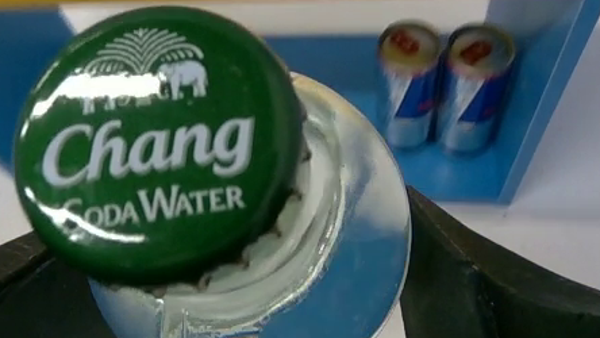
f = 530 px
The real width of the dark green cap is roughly 0.039 m.
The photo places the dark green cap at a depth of 0.068 m.
